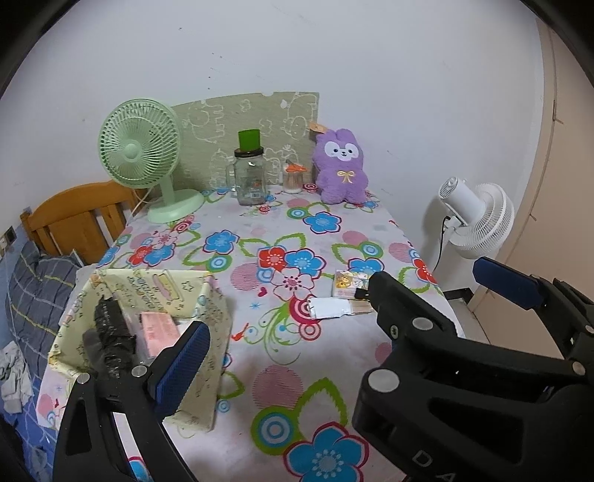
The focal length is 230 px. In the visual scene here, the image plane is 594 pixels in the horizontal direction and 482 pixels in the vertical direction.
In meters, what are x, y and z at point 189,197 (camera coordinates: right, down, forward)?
(-0.307, -0.173, 0.569)

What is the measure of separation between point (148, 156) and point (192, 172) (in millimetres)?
258

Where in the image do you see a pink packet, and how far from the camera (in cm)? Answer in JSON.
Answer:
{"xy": [160, 328], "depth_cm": 21.6}

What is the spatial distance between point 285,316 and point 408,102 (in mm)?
696

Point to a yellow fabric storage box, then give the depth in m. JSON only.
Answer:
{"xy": [156, 297], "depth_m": 0.249}

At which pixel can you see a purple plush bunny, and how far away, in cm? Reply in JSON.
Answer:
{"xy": [340, 167], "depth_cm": 53.5}

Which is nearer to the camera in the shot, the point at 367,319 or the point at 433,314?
the point at 433,314

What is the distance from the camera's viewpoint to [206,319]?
0.207 m

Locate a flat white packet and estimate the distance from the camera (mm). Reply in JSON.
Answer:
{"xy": [334, 308], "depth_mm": 301}

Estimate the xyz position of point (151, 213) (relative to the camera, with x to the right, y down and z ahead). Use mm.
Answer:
(-403, -125, 520)

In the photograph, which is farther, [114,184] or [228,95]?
[114,184]

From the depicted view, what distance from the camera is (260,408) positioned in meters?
0.210

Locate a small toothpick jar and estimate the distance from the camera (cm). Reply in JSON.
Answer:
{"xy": [293, 178], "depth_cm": 58.8}

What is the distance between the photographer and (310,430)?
19.1 cm

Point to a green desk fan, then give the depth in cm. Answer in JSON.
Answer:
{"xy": [141, 148], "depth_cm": 34.6}

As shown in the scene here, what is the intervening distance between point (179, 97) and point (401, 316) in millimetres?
723

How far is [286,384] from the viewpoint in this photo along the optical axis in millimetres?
233

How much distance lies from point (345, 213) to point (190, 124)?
511 mm

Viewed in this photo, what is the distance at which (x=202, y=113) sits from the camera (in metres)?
0.507

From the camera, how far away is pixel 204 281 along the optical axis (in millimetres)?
223

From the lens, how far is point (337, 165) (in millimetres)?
535

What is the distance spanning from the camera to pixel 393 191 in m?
0.722
